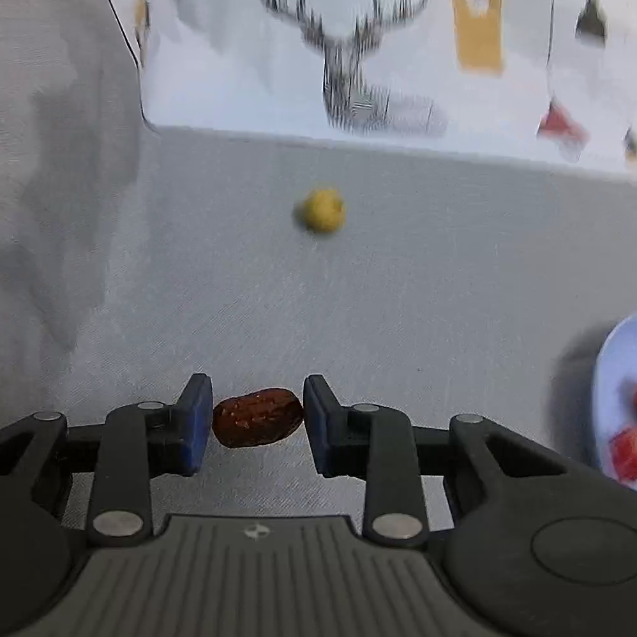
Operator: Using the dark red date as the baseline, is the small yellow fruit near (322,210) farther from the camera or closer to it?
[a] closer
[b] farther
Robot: [b]
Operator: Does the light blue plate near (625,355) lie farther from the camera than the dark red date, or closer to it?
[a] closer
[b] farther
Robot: [b]
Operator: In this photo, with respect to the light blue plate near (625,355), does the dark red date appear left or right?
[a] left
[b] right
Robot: [a]
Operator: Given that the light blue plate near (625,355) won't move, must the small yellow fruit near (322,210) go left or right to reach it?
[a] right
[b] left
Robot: [a]
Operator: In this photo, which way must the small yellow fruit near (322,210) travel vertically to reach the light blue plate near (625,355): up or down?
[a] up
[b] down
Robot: [b]
